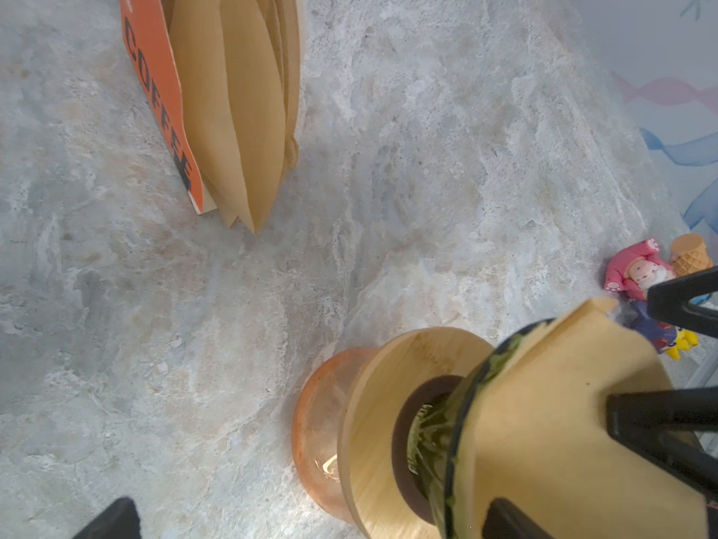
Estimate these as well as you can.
<question>Give the horizontal offset in the image from the fingertips to the round wooden collar at <379, 425>. (Unit: inches) Round it. Just the number. Use signs: + is right.</question>
<answer>1</answer>
<question>How far must the jaws travel forward to reach the level of the round wooden collar at <379, 425> in inches? Round it. Just the number.</question>
<answer>2</answer>
